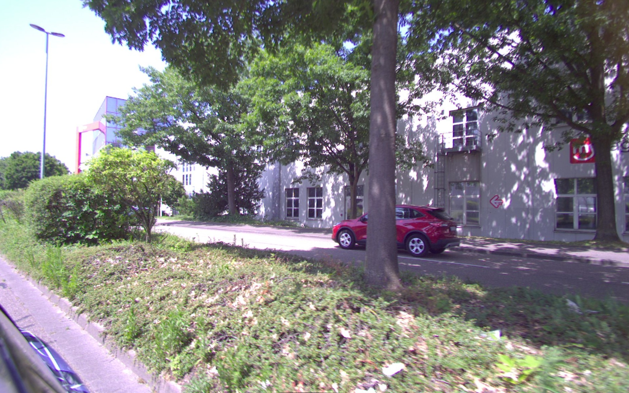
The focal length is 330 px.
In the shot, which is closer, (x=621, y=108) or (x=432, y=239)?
(x=432, y=239)

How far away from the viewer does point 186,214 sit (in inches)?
1349

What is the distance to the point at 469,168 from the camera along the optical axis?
22.2m

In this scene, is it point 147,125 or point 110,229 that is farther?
point 147,125

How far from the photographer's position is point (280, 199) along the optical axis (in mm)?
34283

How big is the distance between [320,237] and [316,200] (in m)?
14.8

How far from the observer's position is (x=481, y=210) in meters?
21.7

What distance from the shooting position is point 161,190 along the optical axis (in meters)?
7.10

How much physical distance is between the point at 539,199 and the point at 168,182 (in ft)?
68.5

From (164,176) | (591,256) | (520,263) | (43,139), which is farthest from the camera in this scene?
(43,139)

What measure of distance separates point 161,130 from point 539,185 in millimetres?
25352

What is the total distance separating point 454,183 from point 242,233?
49.3 ft

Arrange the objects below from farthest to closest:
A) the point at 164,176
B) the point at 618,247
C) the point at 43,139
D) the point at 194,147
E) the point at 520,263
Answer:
the point at 194,147
the point at 43,139
the point at 618,247
the point at 520,263
the point at 164,176

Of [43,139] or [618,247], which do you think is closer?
[618,247]

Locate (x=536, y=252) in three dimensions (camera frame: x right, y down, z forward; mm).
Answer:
(7795, 1899, 11248)

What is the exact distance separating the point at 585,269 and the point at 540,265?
1006 millimetres

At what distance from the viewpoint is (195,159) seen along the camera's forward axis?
83.4ft

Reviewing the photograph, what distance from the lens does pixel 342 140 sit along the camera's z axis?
19028 mm

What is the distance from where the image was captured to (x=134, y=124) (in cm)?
2564

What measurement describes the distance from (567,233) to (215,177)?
88.5 ft

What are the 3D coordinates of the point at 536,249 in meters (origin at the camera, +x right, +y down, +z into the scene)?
(8.37, 1.92, 12.07)

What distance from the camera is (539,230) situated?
19553 millimetres

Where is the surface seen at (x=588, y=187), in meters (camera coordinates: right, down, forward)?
(15.64, -0.45, 18.33)
